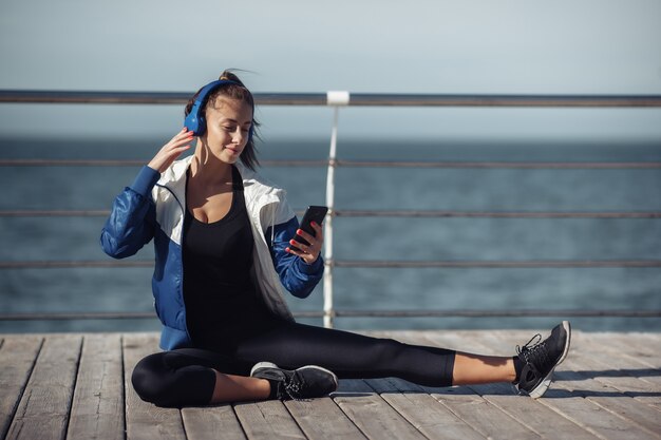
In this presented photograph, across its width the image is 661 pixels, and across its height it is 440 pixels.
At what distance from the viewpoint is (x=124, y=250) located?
342 cm

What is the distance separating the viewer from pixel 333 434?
312cm

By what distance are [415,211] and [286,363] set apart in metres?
1.21

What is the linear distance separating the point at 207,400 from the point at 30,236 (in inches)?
1484

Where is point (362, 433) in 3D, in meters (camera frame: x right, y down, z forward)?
(0.10, 0.69, 3.13)

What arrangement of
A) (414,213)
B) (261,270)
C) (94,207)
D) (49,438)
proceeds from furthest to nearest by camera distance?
(94,207), (414,213), (261,270), (49,438)

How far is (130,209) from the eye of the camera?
3.34 meters

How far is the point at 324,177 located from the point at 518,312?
6332 centimetres

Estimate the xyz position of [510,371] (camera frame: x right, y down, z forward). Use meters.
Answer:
(0.66, 0.56, 3.58)

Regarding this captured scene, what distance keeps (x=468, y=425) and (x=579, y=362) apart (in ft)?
4.07

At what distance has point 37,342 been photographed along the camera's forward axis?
4.54 meters

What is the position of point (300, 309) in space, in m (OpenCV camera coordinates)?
(-0.71, 2.11, 22.94)

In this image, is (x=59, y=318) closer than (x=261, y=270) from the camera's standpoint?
No

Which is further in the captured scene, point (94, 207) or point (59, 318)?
point (94, 207)

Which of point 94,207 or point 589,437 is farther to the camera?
point 94,207

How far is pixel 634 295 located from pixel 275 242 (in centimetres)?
2651

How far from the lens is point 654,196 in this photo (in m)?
57.6

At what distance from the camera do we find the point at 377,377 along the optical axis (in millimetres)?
3627

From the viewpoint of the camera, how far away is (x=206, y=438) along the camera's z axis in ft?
10.0

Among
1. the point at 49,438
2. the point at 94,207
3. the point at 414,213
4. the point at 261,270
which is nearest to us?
the point at 49,438

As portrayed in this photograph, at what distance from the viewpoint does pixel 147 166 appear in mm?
3381

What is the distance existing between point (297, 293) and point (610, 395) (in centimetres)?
126

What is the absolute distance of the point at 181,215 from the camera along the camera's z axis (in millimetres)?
3490
